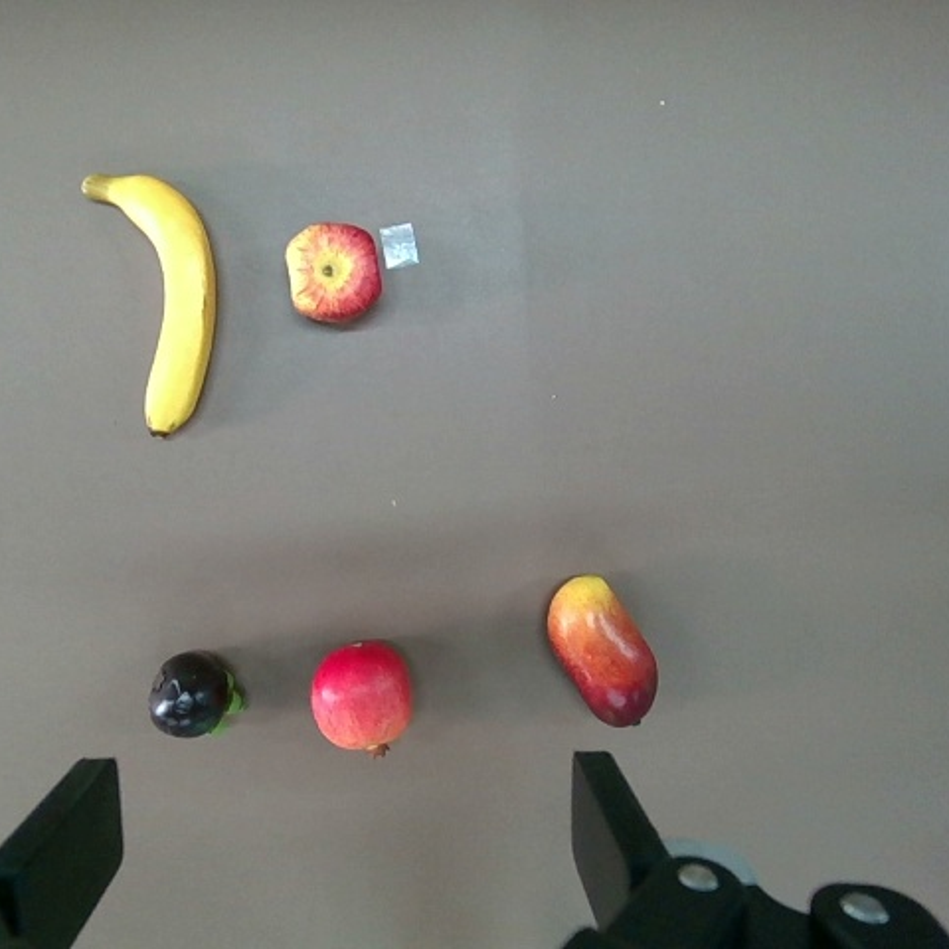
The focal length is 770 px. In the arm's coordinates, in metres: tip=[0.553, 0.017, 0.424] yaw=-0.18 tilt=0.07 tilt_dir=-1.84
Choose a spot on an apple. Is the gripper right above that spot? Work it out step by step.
Apple: at (335, 265)
Spot straight below the gripper: (389, 475)
Error right in the picture ≈ -0.032 m
Error up in the picture ≈ 0.150 m
Picture right, in the arm's axes = (cos(yaw), sin(yaw)) = (cos(-0.18), sin(-0.18)) = (0.984, -0.179)
Picture up, in the arm's axes = (-sin(yaw), cos(yaw)) = (0.179, 0.984)
Move = error right · picture right + error up · picture up = -0.032 · (0.984, -0.179) + 0.150 · (0.179, 0.984) = (-0.005, 0.153) m
Goal = tip + move = (0.553, 0.017) + (-0.005, 0.153) = (0.548, 0.170) m
Distance to move = √((-0.005)² + 0.153²) = 0.153 m
Lined up (within 0.02 m)? 0.153 ≥ 0.02, so no
